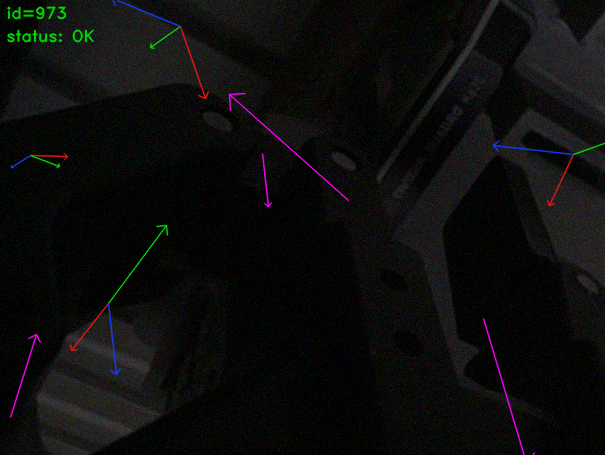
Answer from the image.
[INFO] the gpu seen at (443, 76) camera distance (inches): 5.6
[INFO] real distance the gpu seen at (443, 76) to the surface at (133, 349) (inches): 7.9
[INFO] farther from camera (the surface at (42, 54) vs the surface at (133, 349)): surface at (133, 349)
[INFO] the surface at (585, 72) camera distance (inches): 8.3
